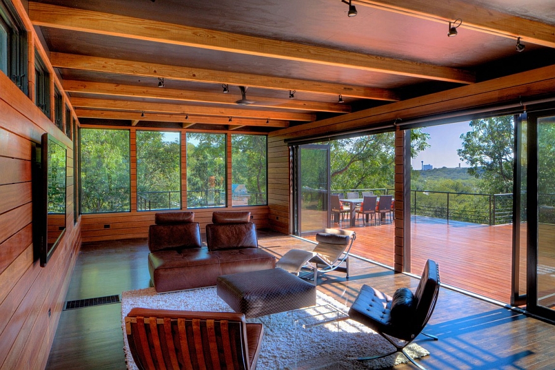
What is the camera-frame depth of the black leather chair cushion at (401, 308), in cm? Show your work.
Edges: (406, 287), (399, 325)
Real size across the line of sight: about 29.9 cm
Apparent size = sqrt((406 - 399)^2 + (325 - 287)^2) = 39 px
Focal length: about 360 px
Distance from the camera = focal length * real size / apparent size = 360 * 29.9 / 39 = 276.0 cm
